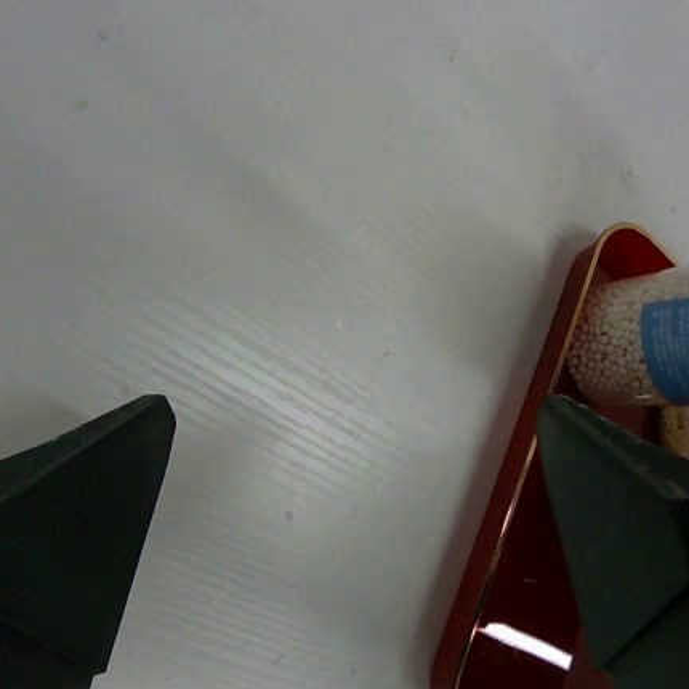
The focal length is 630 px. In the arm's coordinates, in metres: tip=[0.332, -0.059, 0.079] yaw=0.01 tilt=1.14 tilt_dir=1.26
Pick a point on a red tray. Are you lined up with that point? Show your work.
Red tray: at (513, 603)
Where the gripper would land if lowered straight down: (240, 419)
Gap right in the image: about 0.120 m
Gap up in the image: about -0.073 m
Image right, in the arm's axes = (cos(yaw), sin(yaw)) = (cos(0.01), sin(0.01)) = (1.000, 0.010)
Image up, in the arm's axes = (-sin(yaw), cos(yaw)) = (-0.010, 1.000)
Move = gap right * image right + gap up * image up = 0.120 * (1.000, 0.010) + (-0.073) * (-0.010, 1.000) = (0.121, -0.072) m
Goal = tip + move = (0.332, -0.059) + (0.121, -0.072) = (0.453, -0.131) m
Length of the move = sqrt(0.121^2 + (-0.072)^2) = 0.141 m
Lined up (within 0.02 m)? 0.141 >= 0.02, so no
